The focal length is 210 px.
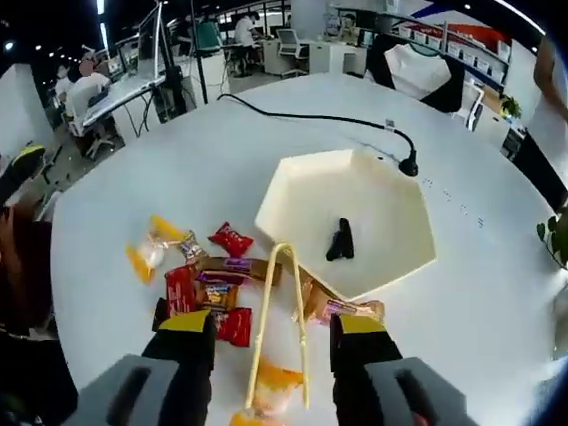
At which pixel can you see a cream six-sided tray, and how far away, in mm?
(375, 205), 253 mm

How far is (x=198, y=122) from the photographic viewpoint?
17.42 inches

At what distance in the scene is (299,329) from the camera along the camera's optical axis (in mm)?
167

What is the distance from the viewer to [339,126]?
408mm

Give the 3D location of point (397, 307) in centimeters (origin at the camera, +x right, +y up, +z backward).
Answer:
(11.6, -9.4, -17.5)

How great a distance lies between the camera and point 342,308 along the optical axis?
0.16 meters

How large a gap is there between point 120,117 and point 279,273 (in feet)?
6.69

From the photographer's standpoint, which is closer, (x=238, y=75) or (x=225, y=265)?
(x=225, y=265)

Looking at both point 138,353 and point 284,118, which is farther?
point 284,118

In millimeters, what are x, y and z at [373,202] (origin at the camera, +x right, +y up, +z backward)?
(117, 14, -257)

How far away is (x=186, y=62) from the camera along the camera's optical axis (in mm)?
1413

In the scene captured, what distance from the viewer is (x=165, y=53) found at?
18.57 inches

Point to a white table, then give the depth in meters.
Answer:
[155,170], 0.324 meters

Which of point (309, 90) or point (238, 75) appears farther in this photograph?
point (238, 75)

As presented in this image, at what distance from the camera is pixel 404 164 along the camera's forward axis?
0.30m

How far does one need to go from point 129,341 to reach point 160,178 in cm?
25.9

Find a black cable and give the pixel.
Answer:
[317,117]

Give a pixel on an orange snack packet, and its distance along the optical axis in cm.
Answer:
(273, 378), 12.4 cm

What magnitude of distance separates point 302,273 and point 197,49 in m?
1.83

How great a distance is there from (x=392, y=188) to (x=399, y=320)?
17.1cm

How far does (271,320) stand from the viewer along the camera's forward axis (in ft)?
0.57
